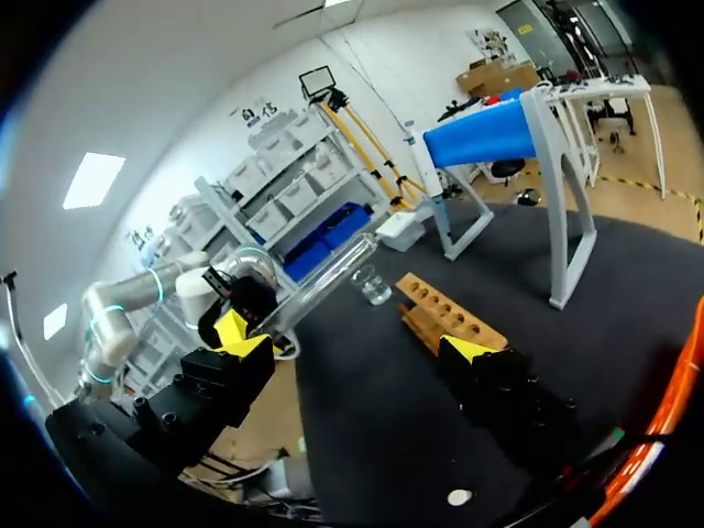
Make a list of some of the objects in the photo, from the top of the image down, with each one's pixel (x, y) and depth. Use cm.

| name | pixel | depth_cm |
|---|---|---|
| white plastic box | [308, 129] | 169.1 |
| white plastic box | [278, 151] | 170.4 |
| white plastic box | [328, 167] | 175.2 |
| grey metal shelf | [348, 177] | 183.9 |
| white plastic box | [248, 178] | 165.8 |
| white plastic box | [298, 195] | 173.7 |
| white plastic box | [191, 218] | 160.1 |
| white plastic box | [270, 220] | 175.3 |
| blue plastic bin | [343, 223] | 187.3 |
| white plastic box | [402, 230] | 65.3 |
| blue plastic bin | [315, 252] | 188.8 |
| wooden test tube rack | [433, 316] | 29.8 |

